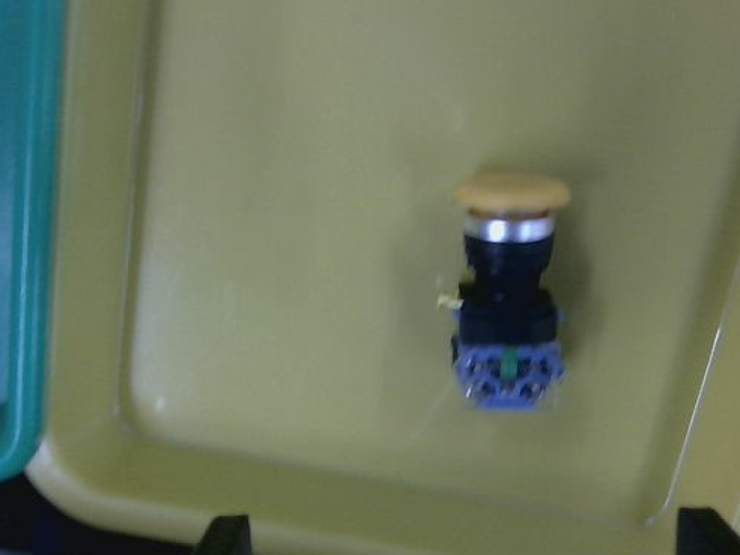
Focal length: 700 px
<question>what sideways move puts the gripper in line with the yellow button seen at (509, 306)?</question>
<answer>right by 0.8 inches</answer>
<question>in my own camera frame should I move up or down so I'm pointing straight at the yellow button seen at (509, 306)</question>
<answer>up</answer>
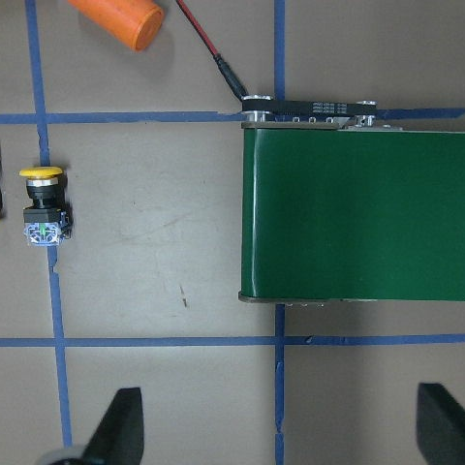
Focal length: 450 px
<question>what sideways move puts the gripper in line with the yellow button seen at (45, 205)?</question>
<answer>left by 8.1 inches</answer>
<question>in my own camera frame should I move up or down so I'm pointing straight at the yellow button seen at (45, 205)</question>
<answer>up</answer>
